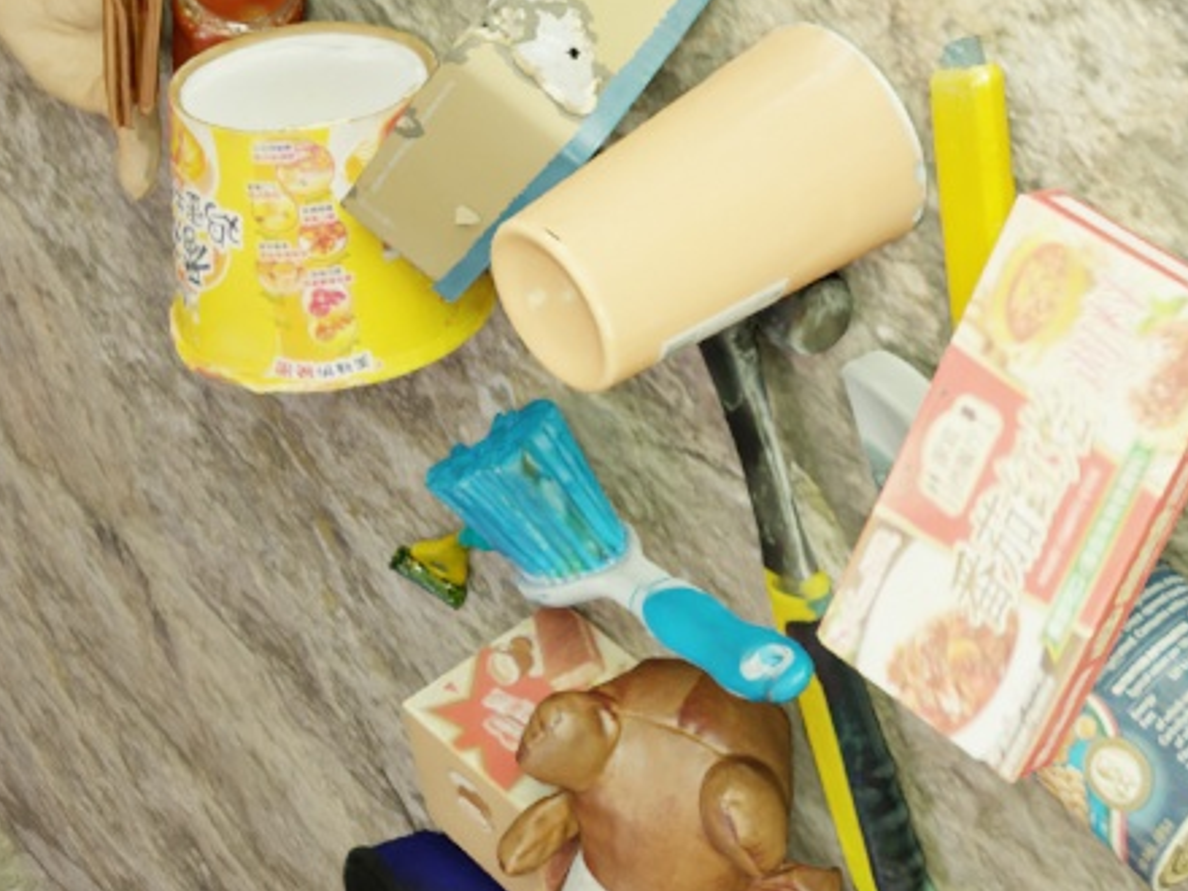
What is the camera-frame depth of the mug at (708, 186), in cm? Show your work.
Edges: (501, 309), (903, 100)
True size across the line of sight ≈ 14.0 cm
Apparent size = √((903 − 501)² + (309 − 100)²) = 453 px
Focal length ≈ 2480 px
Depth = focal length × true size ÷ apparent size = 2480 × 14.0 ÷ 453 = 76.6 cm
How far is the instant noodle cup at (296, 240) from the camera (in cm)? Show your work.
Edges: (319, 20), (319, 393)
True size across the line of sight ≈ 15.1 cm
Apparent size = 393 − 20 = 373 px
Depth = focal length × true size ÷ apparent size = 2480 × 15.1 ÷ 373 = 100.4 cm
